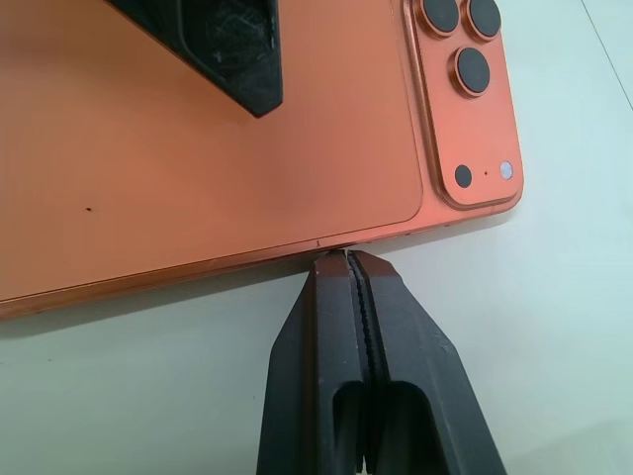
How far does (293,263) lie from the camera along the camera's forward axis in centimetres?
9.5

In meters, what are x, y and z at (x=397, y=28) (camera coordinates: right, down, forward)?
(0.026, -0.063, 0.117)

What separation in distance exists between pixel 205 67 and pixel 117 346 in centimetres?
6.1

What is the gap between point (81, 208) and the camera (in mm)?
77

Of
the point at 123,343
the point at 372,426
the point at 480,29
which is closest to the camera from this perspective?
the point at 372,426

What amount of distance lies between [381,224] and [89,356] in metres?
0.074

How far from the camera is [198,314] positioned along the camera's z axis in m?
0.091

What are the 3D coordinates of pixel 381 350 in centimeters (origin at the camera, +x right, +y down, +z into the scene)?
(1.1, 1.8, 6.2)

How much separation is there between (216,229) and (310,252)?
23 millimetres

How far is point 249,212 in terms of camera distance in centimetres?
8.7

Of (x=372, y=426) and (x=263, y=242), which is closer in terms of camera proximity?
(x=372, y=426)

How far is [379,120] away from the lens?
10.8 cm

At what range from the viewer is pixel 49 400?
0.077 metres

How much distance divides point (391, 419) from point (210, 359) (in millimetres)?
46

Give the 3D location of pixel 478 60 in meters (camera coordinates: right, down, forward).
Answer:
(0.052, -0.055, 0.121)

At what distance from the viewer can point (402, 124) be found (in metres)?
0.112

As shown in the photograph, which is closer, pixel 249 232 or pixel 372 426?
pixel 372 426

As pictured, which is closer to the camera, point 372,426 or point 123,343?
point 372,426

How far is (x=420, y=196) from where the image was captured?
0.365ft

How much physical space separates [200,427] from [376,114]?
3.53 inches

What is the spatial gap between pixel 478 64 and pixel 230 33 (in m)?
0.086

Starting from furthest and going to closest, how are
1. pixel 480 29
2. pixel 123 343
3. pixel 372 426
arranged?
pixel 480 29 → pixel 123 343 → pixel 372 426

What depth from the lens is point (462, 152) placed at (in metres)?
0.119
